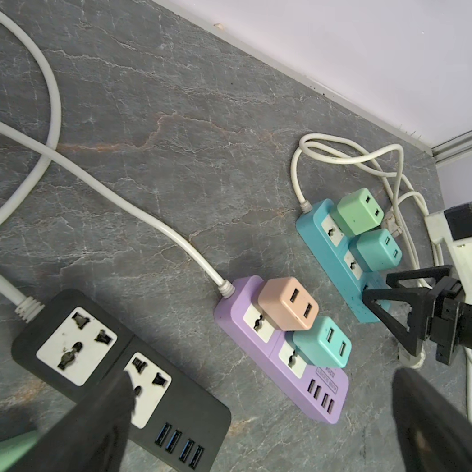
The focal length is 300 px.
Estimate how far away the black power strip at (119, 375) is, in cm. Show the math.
Actual size ≈ 15.8 cm
Endpoints: (34, 318), (221, 444)
Size in pixels = √((221 - 34)² + (444 - 318)²) = 225 px
Distance from the camera = focal length · actual size / size in pixels = 300 · 15.8 / 225 = 21.1 cm
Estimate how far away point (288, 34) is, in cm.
42.3
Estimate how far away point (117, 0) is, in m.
0.317
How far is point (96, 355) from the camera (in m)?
0.201
